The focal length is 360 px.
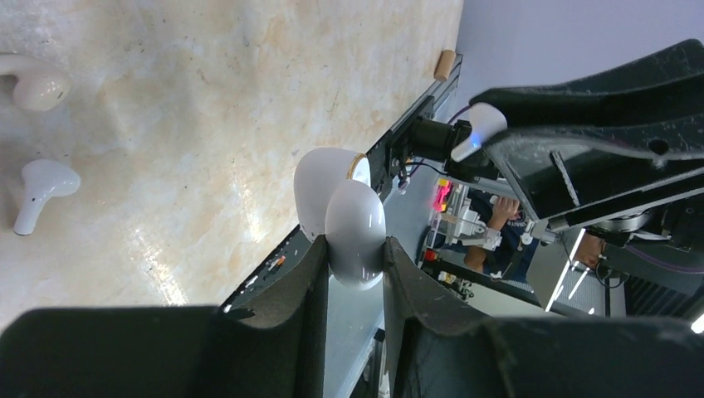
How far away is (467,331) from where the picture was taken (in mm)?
41

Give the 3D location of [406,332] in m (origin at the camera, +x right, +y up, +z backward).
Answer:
(0.011, -0.030, -0.082)

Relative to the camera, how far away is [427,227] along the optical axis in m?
1.045

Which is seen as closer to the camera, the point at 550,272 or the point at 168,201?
the point at 168,201

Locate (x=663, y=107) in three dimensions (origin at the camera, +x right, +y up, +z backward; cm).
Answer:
(15.4, 4.6, -17.8)

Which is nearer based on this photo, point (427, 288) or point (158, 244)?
point (427, 288)

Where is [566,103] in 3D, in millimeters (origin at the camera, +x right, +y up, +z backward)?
(99, 46, -169)

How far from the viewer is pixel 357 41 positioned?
1.135 ft

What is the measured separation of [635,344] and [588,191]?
0.184 meters

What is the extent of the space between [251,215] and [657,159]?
0.254 metres

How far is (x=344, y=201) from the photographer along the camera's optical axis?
12.8 centimetres

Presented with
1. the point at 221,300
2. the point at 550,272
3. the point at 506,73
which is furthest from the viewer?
the point at 550,272

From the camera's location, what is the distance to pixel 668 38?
0.603 m

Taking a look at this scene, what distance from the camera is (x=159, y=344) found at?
0.031 m

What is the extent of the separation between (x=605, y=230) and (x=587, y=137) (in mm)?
175

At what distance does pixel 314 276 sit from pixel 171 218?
0.484 feet

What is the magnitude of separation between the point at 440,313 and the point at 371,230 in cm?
5.9

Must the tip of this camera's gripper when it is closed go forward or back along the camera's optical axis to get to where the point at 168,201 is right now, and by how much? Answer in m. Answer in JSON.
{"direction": "forward", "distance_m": 0.055}

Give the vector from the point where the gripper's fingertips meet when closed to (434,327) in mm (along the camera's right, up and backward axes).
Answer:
(12, -2, 91)

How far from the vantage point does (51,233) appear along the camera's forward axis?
15.3cm

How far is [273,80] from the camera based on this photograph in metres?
0.254

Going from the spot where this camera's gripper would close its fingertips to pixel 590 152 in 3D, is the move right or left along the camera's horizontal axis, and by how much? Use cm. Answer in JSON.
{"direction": "right", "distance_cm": 11.1}

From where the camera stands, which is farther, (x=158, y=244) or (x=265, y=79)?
(x=265, y=79)

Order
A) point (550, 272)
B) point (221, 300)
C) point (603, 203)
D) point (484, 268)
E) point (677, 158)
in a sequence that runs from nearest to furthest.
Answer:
point (677, 158)
point (603, 203)
point (221, 300)
point (550, 272)
point (484, 268)

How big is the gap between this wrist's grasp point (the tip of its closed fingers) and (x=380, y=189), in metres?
0.380

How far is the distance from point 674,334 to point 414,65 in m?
0.537

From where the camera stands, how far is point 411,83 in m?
0.535
